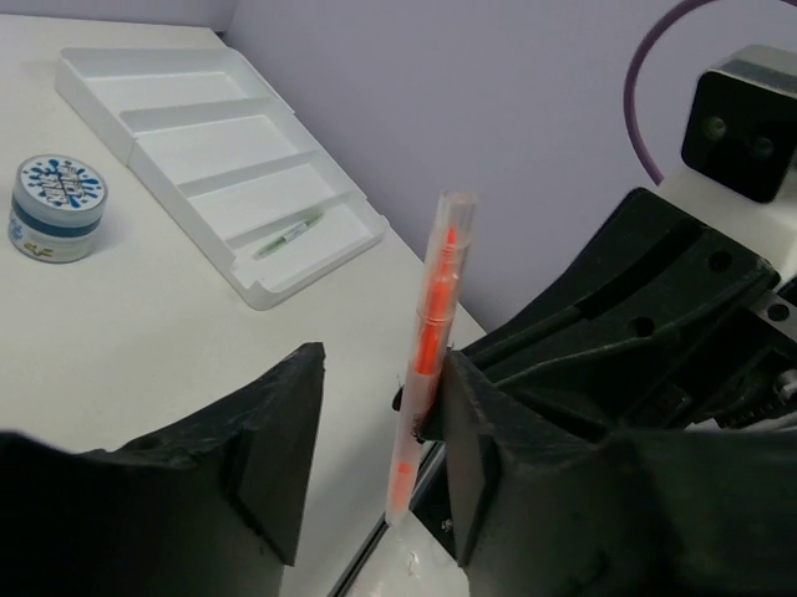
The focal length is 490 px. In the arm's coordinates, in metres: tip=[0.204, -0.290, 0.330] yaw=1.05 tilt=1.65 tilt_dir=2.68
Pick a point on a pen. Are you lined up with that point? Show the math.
Pen: at (430, 337)
Where the gripper would land if it went straight down: (122, 589)
Error right in the picture ≈ 0.001 m
Error up in the picture ≈ -0.009 m (as if seen from straight overhead; perspective puts the point's pixel above the landing spot)
Picture right, in the arm's axes = (cos(yaw), sin(yaw)) = (cos(1.05), sin(1.05)) = (0.498, 0.867)
Picture up, in the arm's axes = (-sin(yaw), cos(yaw)) = (-0.867, 0.498)
Move = error right * picture right + error up * picture up = 0.001 * (0.498, 0.867) + (-0.009) * (-0.867, 0.498) = (0.008, -0.004) m
Target = tip + move = (0.204, -0.290) + (0.008, -0.004) = (0.212, -0.294) m
Length of the move = sqrt(0.008^2 + (-0.004)^2) = 0.009 m
Lined up (within 0.02 m)? 0.009 < 0.02, so yes
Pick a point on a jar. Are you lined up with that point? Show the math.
Jar: at (56, 205)
Where the gripper would land if it went straight down: (122, 589)
Error right in the picture ≈ -0.160 m
Error up in the picture ≈ 0.230 m
Picture right, in the arm's axes = (cos(yaw), sin(yaw)) = (cos(1.05), sin(1.05)) = (0.498, 0.867)
Picture up, in the arm's axes = (-sin(yaw), cos(yaw)) = (-0.867, 0.498)
Move = error right * picture right + error up * picture up = -0.160 * (0.498, 0.867) + 0.230 * (-0.867, 0.498) = (-0.279, -0.024) m
Target = tip + move = (0.204, -0.290) + (-0.279, -0.024) = (-0.075, -0.314) m
Length of the move = sqrt((-0.279)^2 + (-0.024)^2) = 0.280 m
Lined up (within 0.02 m)? 0.280 >= 0.02, so no
